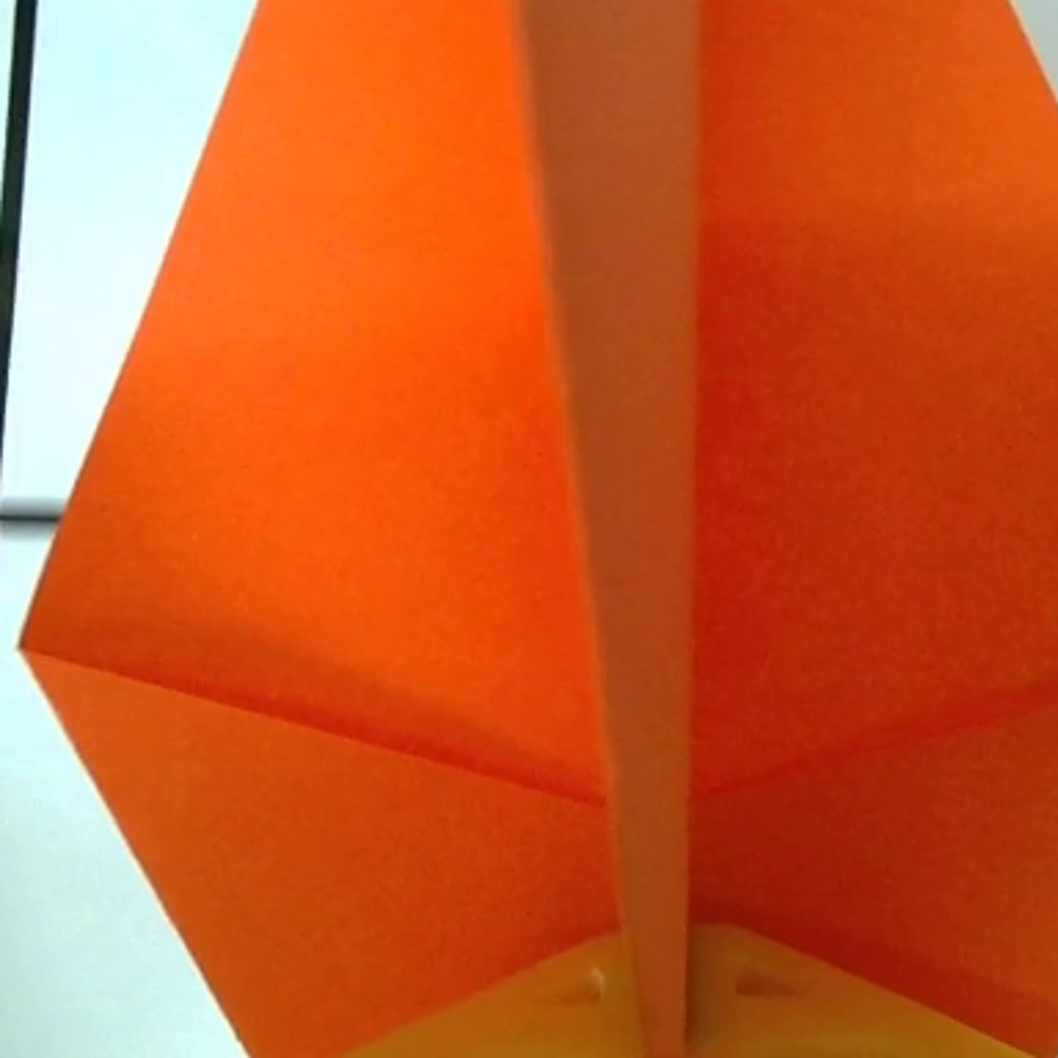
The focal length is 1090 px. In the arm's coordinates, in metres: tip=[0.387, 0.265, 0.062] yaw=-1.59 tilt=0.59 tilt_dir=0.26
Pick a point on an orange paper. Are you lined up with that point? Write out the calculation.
Orange paper: at (522, 607)
Spot straight below the gripper: (738, 890)
Offset right in the image: about -0.009 m
Offset up in the image: about 0.032 m
Image right, in the arm's axes = (cos(yaw), sin(yaw)) = (cos(-1.59), sin(-1.59)) = (-0.019, -1.000)
Image up, in the arm's axes = (-sin(yaw), cos(yaw)) = (1.000, -0.019)
Move = offset right * image right + offset up * image up = -0.009 * (-0.019, -1.000) + 0.032 * (1.000, -0.019) = (0.032, 0.008) m
Goal = tip + move = (0.387, 0.265) + (0.032, 0.008) = (0.419, 0.273) m
Length of the move = sqrt(0.032^2 + 0.008^2) = 0.033 m
Lined up (within 0.02 m)? 0.033 >= 0.02, so no
